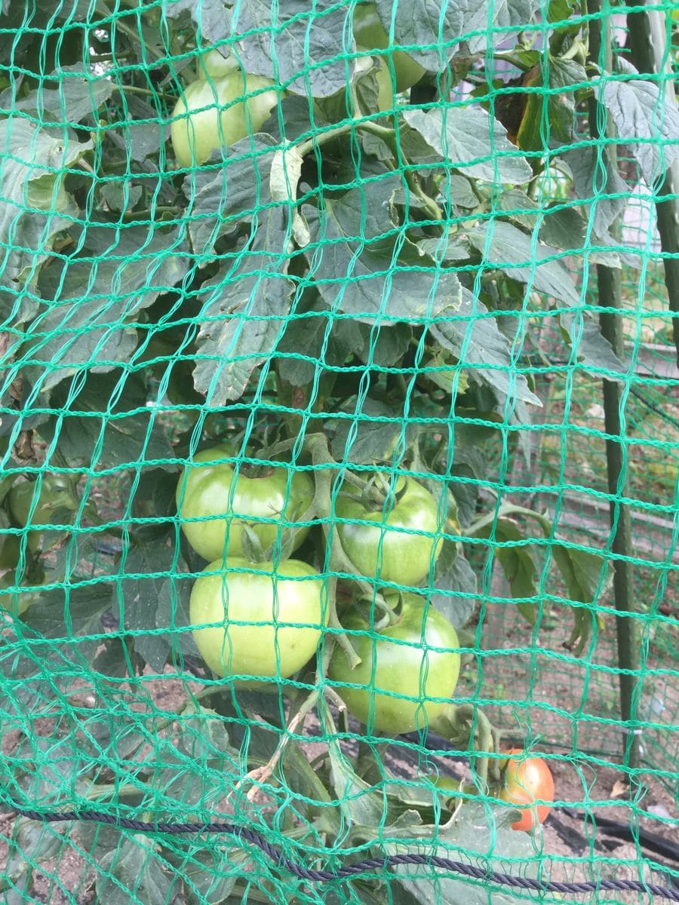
Q1. From where this photo was taken, how far away is the large green leaf at pixel [244, 312], in meters?
A1. Somewhere near 0.603 meters.

Q2. How far is it from the surface at [415, 713] over to the green tomato at pixel [400, 670], in meters?
A2. That's roughly 0.026 meters.

Q3. quick check: the surface at [115, 49] or the surface at [369, 443] closer to cam?
A3. The surface at [369, 443], by the look of it.

Q4. Distance of the green tomato at pixel [400, 670] from the lens, in meters?
A4. Roughly 0.648 meters.

Q5. Where along the depth axis is the surface at [447, 318], counting from the camera, in meters?
A5. 0.598 meters or so.

